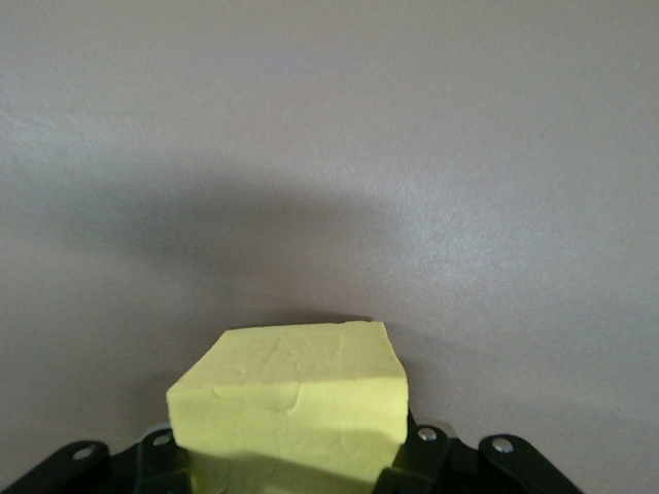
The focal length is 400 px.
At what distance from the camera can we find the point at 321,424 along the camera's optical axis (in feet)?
0.335

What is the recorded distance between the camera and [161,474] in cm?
9.1

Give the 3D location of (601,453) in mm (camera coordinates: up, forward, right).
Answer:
(-87, 168, 115)

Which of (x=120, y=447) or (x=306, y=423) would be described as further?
(x=120, y=447)

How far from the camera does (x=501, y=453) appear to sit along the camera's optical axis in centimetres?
10.1

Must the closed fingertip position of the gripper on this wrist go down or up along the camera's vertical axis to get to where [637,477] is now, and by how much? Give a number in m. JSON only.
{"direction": "down", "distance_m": 0.037}

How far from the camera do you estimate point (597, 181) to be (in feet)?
0.532

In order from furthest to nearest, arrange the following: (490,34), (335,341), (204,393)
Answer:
(490,34) > (335,341) > (204,393)

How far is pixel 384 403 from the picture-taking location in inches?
4.05

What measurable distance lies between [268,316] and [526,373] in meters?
0.111

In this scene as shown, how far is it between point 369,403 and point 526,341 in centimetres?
9.6

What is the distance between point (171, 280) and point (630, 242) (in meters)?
0.192

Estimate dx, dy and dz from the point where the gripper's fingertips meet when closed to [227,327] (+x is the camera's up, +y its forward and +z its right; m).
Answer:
(0.026, 0.004, -0.033)

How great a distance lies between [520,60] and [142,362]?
20.1 cm

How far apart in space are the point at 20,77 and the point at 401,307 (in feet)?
0.606

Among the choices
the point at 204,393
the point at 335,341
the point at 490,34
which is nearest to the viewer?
the point at 204,393

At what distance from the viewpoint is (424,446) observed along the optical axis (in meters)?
0.107

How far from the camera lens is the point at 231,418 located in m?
0.102

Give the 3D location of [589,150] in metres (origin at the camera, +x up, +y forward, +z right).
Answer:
(0.040, 0.161, 0.105)

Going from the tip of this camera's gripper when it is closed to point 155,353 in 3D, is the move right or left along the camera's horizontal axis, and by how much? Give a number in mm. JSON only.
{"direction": "left", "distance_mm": 64}

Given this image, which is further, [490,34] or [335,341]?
[490,34]

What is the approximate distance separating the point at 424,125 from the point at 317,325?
0.303ft

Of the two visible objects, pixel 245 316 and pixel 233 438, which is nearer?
pixel 233 438

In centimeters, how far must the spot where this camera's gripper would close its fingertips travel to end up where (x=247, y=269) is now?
5.7

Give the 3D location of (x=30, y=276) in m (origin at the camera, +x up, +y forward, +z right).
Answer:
(-0.012, 0.168, -0.129)

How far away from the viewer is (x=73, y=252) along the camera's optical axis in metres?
0.167

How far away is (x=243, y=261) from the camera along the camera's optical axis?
16.6cm
